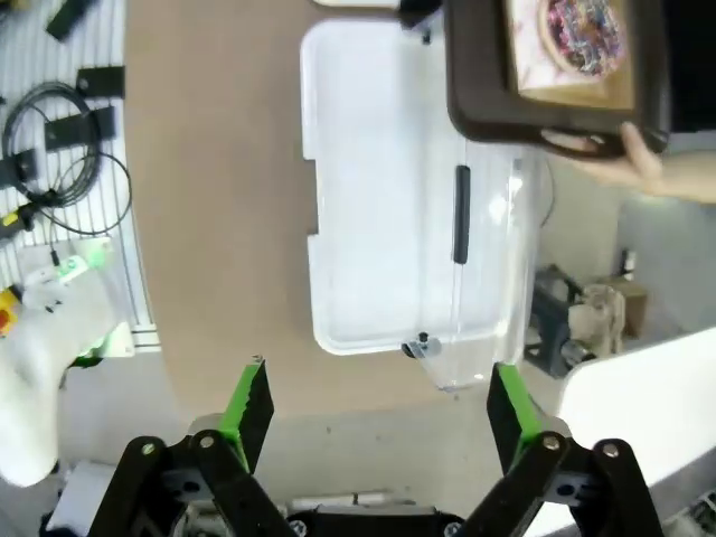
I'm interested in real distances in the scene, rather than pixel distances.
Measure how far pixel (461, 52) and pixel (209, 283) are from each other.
I'd say 434 millimetres.
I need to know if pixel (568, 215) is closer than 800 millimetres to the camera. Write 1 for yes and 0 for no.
0
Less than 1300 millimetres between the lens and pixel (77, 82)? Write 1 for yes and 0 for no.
1
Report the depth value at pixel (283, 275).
I'd estimate 559 millimetres.
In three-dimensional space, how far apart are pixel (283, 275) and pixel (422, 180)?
My estimate is 232 millimetres.
